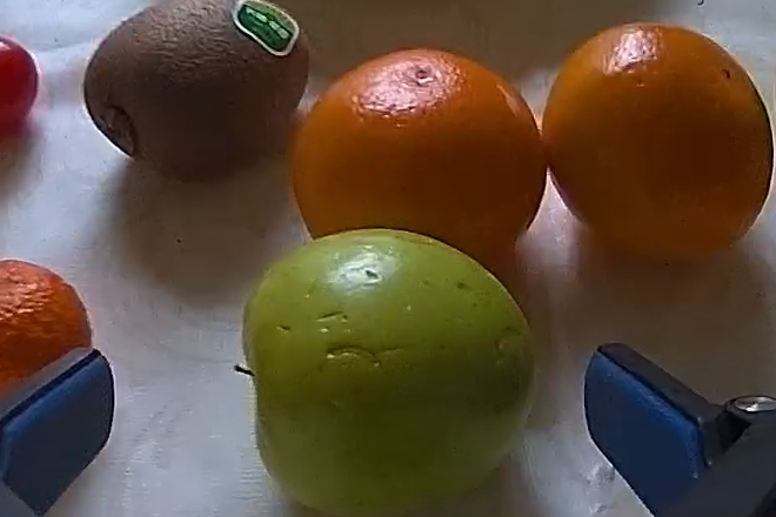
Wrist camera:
Is the kiwi located at [198, 80] wider than 0.14 meters across? Write 1 for yes and 0 for no.

0

Which way must the kiwi located at [198, 80] move to be centred horizontally in the photo, right or left?

Right

